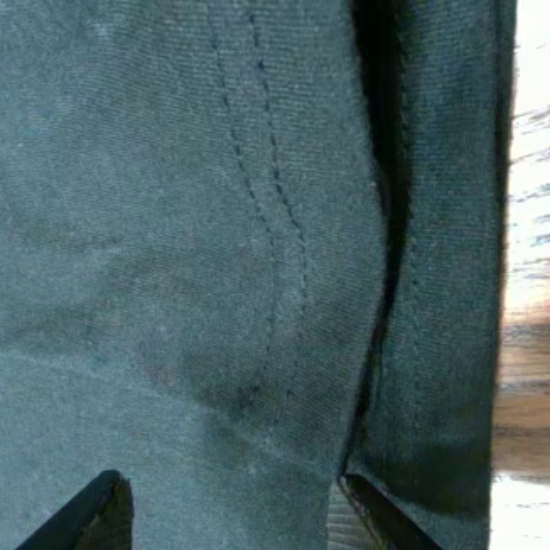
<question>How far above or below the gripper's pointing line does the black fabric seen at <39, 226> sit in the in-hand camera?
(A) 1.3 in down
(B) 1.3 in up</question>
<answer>(B) 1.3 in up</answer>
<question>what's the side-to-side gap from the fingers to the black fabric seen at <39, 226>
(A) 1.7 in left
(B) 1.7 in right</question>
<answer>(A) 1.7 in left</answer>
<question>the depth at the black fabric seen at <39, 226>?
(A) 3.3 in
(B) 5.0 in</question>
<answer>(B) 5.0 in</answer>
